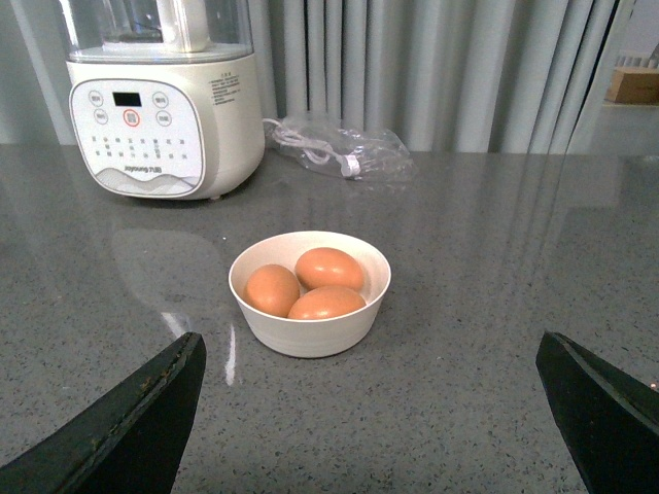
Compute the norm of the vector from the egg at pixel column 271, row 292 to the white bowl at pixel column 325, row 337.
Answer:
From the egg at pixel column 271, row 292 to the white bowl at pixel column 325, row 337 it is 53 mm.
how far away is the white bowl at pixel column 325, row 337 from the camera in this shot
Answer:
The white bowl at pixel column 325, row 337 sits 273 mm from the camera.
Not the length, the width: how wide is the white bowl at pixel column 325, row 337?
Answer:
The width of the white bowl at pixel column 325, row 337 is 109 mm.
